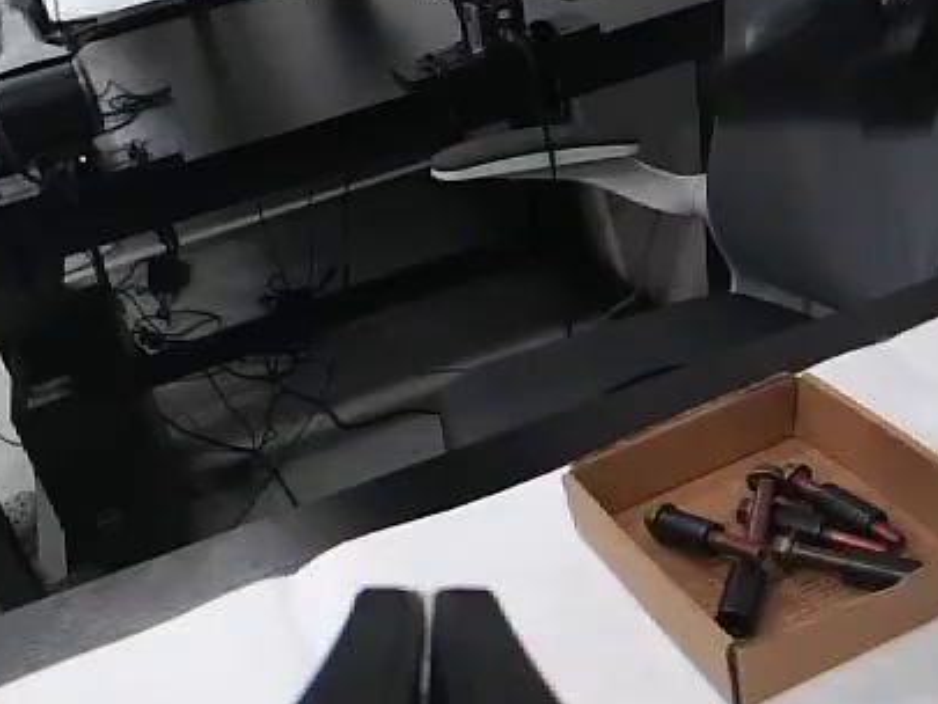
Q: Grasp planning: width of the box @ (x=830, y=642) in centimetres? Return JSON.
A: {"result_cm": 15.9}
